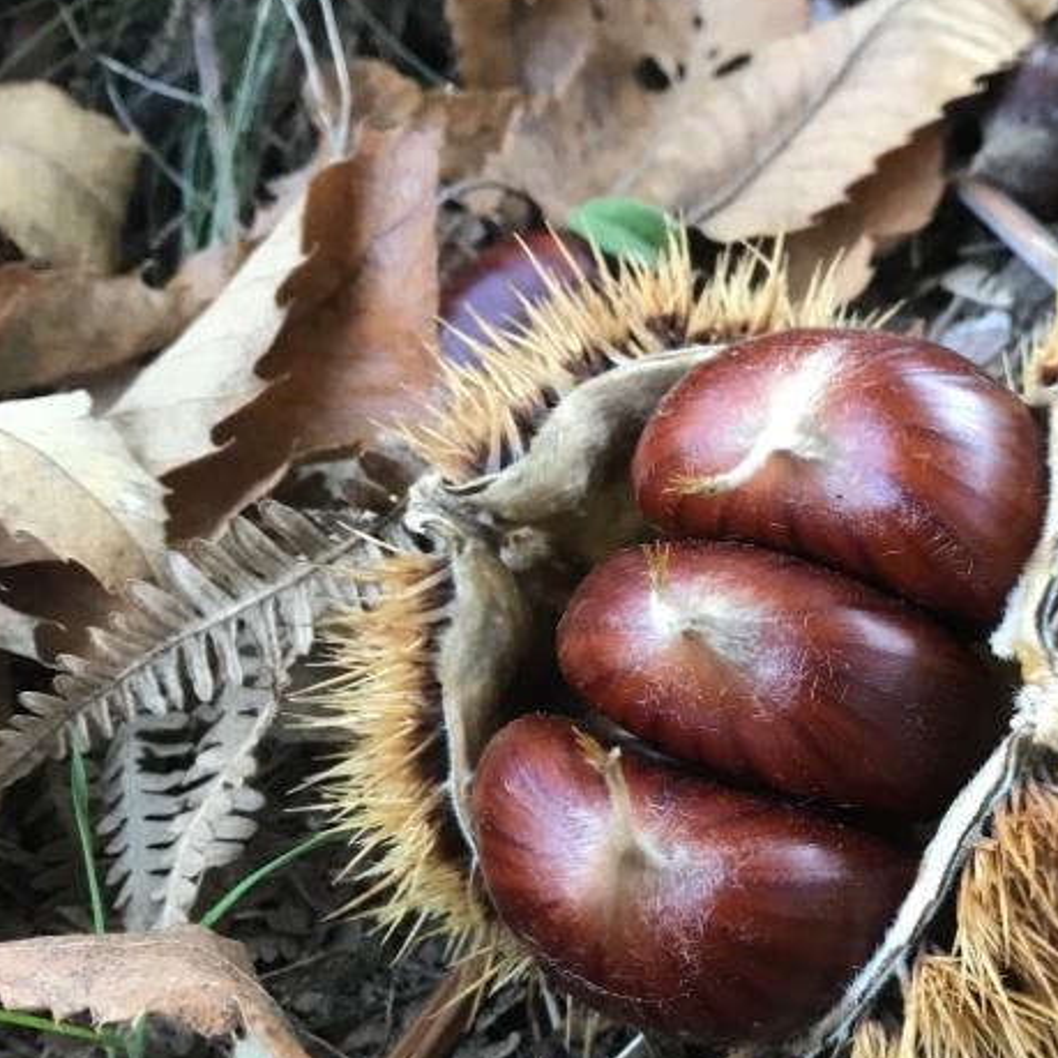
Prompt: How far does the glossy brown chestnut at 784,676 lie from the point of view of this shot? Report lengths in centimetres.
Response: 19.8

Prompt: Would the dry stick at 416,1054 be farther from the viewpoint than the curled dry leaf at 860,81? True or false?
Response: false

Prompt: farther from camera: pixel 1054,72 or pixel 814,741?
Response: pixel 1054,72

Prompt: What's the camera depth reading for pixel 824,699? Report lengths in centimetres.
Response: 19.7

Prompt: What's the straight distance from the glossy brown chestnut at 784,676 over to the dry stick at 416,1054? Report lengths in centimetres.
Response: 4.9

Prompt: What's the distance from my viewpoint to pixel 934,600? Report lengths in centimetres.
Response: 20.3

